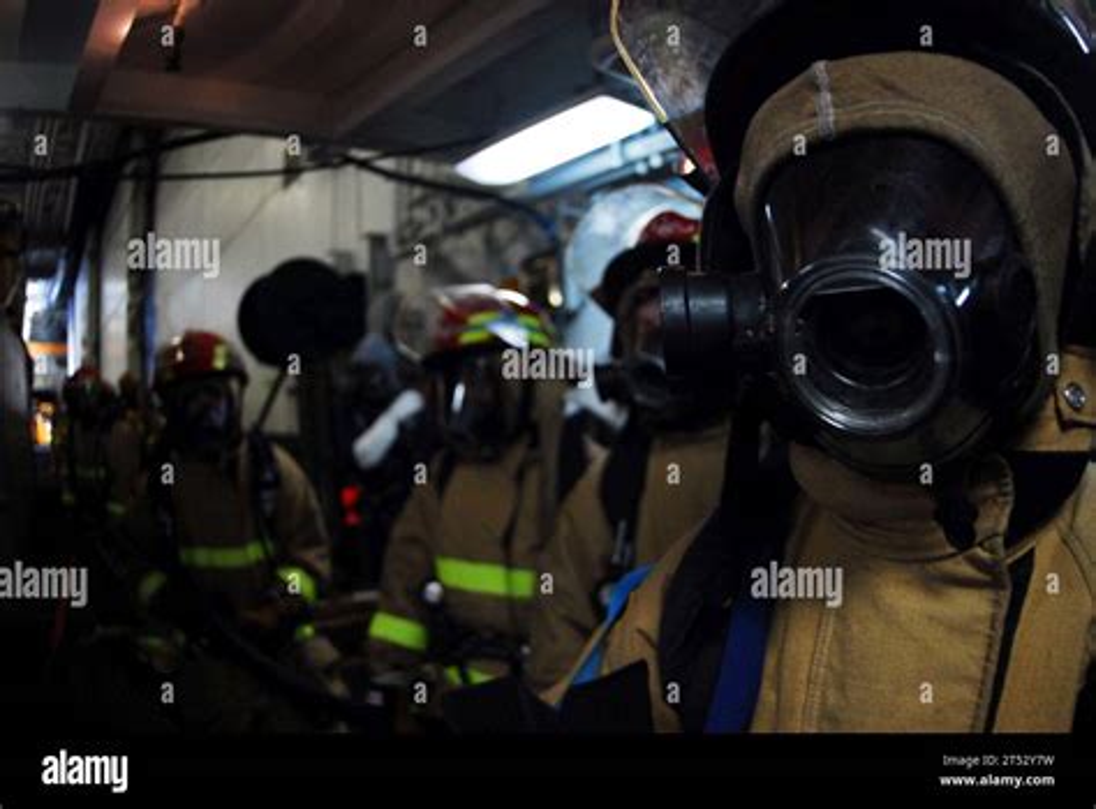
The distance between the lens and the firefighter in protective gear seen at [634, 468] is 198.2 cm.
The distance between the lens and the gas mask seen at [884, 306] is 115.9 cm.
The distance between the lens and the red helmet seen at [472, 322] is 248.5 cm.
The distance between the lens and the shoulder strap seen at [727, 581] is 126.5 cm.
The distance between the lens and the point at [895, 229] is 117.5 cm.
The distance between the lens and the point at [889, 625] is 119.1 cm.
